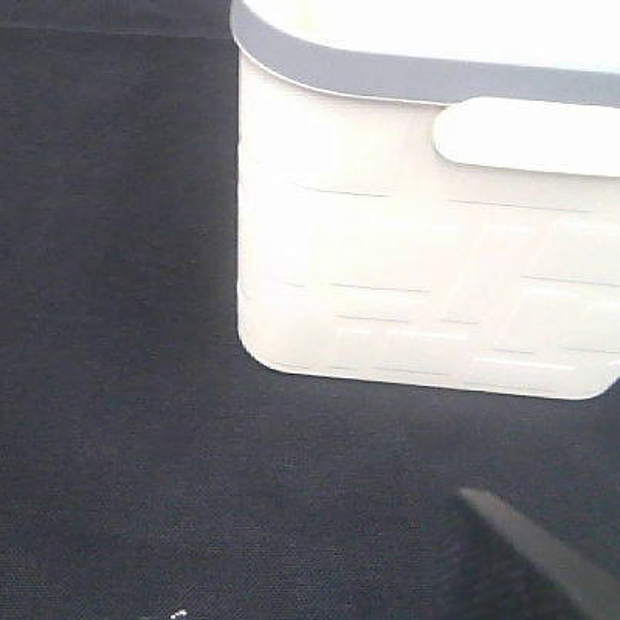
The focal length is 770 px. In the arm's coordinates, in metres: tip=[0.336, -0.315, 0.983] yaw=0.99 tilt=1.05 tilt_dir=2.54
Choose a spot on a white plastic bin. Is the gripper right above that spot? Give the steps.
White plastic bin: pixel (442, 264)
Where the gripper would land: below the image
Error right in the image ≈ 0.117 m
Error up in the image ≈ 0.204 m
Image right, in the arm's axes = (cos(yaw), sin(yaw)) = (cos(0.99), sin(0.99)) = (0.549, 0.836)
Image up, in the arm's axes = (-sin(yaw), cos(yaw)) = (-0.836, 0.549)
Move = error right * image right + error up * image up = 0.117 * (0.549, 0.836) + 0.204 * (-0.836, 0.549) = (-0.106, 0.210) m
New position = tip + move = (0.336, -0.315) + (-0.106, 0.210) = (0.230, -0.105) m
Distance to move = sqrt((-0.106)^2 + 0.210^2) = 0.235 m
Lined up (within 0.02 m)? 0.235 >= 0.02, so no
